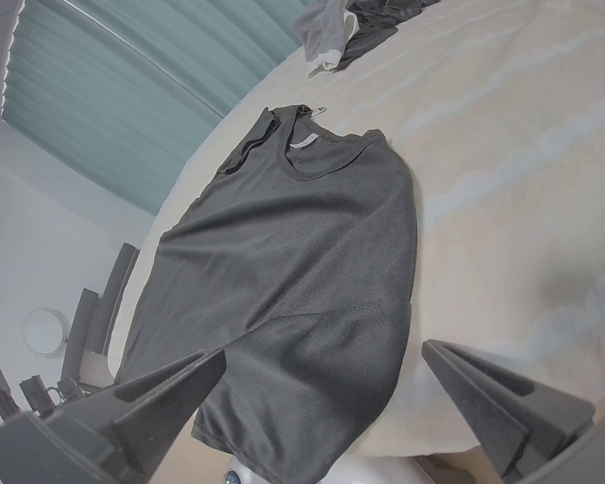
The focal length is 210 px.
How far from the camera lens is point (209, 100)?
141.7 centimetres

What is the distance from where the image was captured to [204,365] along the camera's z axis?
0.077 m

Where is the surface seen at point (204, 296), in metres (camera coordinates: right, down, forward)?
(-0.115, 0.063, 0.235)

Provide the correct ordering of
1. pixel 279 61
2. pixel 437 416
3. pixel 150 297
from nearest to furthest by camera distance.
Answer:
pixel 437 416, pixel 150 297, pixel 279 61

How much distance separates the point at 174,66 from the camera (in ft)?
3.787

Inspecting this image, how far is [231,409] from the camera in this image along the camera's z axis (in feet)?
0.420

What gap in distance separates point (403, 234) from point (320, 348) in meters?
0.074

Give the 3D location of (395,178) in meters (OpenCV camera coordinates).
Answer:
(0.058, -0.040, 0.124)

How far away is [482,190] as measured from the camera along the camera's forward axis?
8.5cm

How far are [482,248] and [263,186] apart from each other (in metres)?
0.221

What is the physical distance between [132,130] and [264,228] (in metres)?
2.232

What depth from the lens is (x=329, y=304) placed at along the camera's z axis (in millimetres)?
120

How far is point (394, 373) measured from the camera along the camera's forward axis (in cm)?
7.8

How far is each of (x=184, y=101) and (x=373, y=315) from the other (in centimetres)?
198.0

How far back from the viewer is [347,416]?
7.8cm

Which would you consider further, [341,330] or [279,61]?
[279,61]

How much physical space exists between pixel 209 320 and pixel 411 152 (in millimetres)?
233

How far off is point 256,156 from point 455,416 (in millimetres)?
347

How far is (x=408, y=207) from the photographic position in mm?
109

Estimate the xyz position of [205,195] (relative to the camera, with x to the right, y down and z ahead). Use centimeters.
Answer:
(-19.6, -9.3, 40.6)

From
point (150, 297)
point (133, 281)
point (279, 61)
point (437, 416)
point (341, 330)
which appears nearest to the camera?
point (437, 416)

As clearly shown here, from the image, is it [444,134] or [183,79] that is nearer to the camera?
[444,134]

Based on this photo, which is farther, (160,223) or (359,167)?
(160,223)
